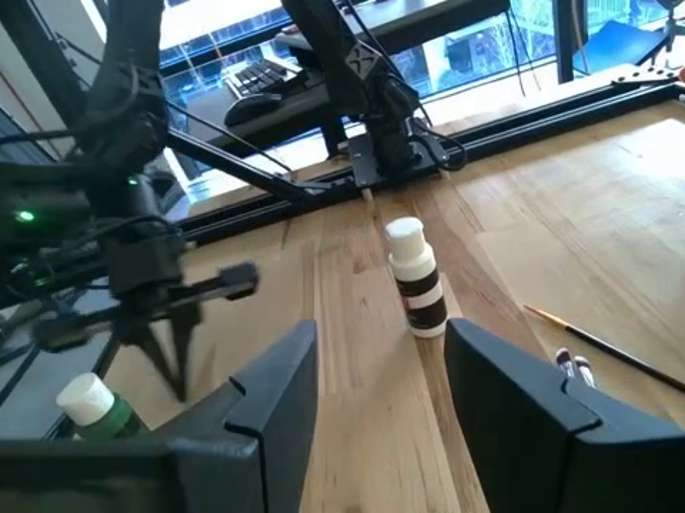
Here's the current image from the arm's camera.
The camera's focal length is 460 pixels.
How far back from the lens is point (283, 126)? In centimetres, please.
90.1 centimetres
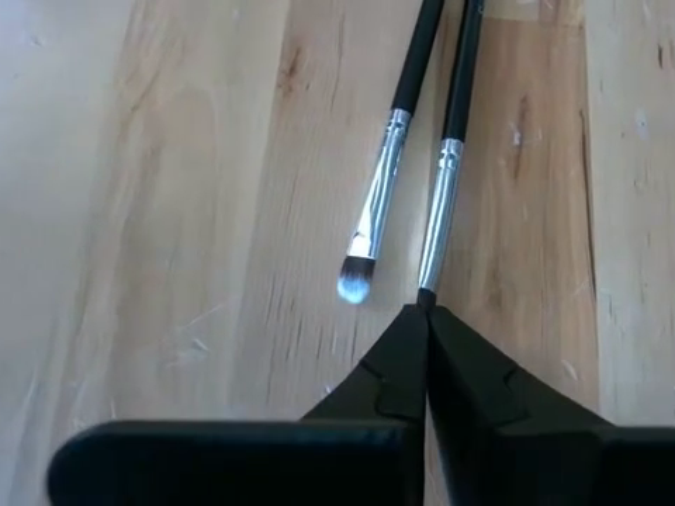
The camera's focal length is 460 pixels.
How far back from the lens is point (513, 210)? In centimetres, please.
11.4 centimetres
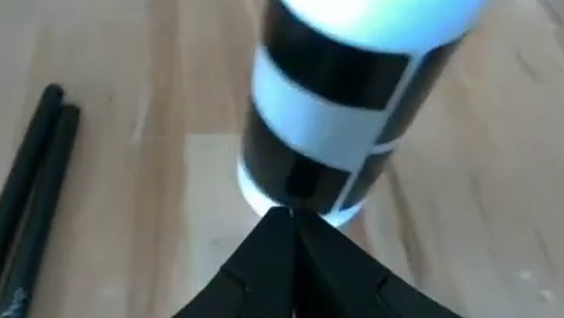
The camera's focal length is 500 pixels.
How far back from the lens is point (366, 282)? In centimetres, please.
7.3 centimetres
